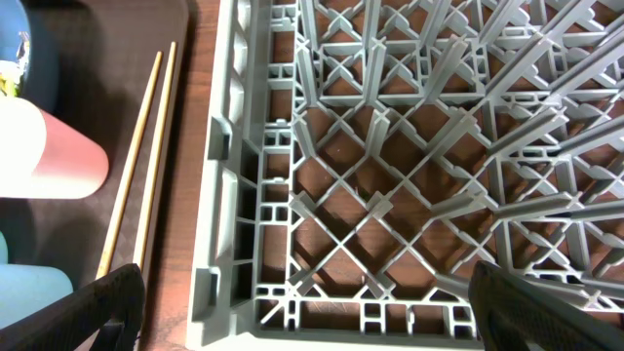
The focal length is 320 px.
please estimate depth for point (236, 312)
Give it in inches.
Depth: 8.8 in.
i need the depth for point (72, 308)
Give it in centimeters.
Depth: 6.6 cm.
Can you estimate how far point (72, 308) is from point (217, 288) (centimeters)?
I get 14.3 cm.
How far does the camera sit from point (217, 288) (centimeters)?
Looks like 20.2 cm.
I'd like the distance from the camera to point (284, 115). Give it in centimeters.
Point (284, 115) sits about 30.6 cm away.
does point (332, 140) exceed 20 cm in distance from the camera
yes
